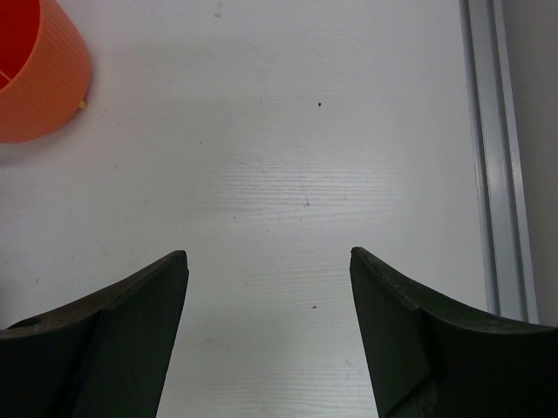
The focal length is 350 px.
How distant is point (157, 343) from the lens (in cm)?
11.2

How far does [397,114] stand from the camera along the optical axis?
1.186 ft

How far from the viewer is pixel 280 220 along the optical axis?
0.34m

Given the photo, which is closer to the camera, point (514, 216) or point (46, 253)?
point (46, 253)

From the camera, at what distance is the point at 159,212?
0.34 m

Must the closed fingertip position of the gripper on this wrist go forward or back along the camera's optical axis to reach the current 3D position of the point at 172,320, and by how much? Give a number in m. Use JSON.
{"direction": "back", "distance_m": 0.022}

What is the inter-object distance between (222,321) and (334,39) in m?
0.31

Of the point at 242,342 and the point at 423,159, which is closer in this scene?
the point at 242,342

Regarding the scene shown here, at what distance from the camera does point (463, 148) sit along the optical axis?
0.36 m

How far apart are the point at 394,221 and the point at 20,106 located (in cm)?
34.2

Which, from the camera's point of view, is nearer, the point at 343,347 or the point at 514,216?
the point at 343,347

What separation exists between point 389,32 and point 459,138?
0.450 feet

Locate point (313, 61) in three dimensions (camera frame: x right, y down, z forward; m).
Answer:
(0.035, -0.159, 0.363)

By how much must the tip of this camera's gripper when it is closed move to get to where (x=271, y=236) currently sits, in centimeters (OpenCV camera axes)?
(-0.4, 0.5, 19.0)

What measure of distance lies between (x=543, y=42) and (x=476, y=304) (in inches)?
11.25

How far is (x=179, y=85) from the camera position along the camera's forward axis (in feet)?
1.16

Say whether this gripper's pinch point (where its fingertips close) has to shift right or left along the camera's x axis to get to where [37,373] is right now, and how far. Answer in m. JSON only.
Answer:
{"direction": "left", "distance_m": 0.036}

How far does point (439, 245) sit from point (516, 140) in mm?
150

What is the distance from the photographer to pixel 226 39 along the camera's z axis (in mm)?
360

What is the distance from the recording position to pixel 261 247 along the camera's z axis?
1.108 feet

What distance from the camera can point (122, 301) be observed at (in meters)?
0.09

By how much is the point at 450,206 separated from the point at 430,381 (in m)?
0.32

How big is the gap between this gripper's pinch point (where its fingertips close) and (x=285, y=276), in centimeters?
19.2

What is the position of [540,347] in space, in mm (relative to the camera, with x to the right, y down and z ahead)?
(34, 18, 44)

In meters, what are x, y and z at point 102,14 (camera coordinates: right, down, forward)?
(-0.187, -0.207, 0.357)
